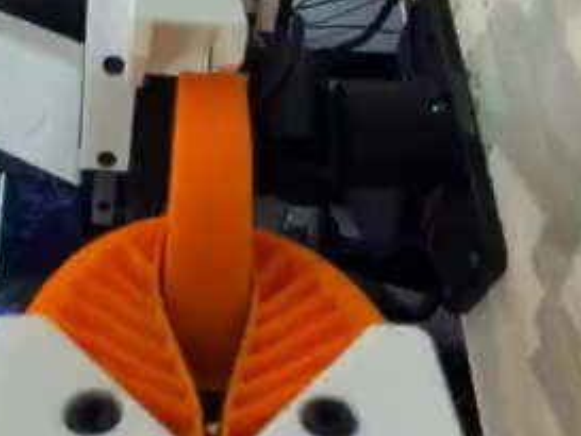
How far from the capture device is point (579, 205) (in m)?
0.335

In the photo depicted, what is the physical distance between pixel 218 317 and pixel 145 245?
0.021 m

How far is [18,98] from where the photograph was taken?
309 mm

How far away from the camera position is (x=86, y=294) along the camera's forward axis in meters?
0.134

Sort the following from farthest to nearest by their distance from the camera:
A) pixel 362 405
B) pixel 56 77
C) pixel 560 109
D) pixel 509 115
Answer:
1. pixel 509 115
2. pixel 560 109
3. pixel 56 77
4. pixel 362 405

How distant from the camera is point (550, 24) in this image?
0.361m

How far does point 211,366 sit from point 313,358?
2.0 cm

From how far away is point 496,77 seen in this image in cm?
41.4

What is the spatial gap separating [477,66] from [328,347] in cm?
33.8

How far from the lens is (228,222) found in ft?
0.465

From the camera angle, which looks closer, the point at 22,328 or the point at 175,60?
the point at 22,328

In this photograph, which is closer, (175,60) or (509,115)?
(175,60)

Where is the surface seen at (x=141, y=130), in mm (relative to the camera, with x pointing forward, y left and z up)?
(279, 55, 32)

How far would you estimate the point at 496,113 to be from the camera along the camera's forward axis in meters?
0.413

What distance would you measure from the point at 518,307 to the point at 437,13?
0.186 m

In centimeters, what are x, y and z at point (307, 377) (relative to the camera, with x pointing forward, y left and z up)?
(12.5, -0.2, -2.5)

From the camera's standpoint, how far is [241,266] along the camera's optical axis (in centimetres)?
14.1

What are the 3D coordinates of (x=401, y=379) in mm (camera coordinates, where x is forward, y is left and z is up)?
(120, -16, -24)

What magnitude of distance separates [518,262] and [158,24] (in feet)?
0.745

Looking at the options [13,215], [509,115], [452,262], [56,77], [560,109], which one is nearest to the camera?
[56,77]

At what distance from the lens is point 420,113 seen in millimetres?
434

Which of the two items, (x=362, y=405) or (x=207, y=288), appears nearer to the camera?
(x=362, y=405)

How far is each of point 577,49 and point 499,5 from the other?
8.5 cm
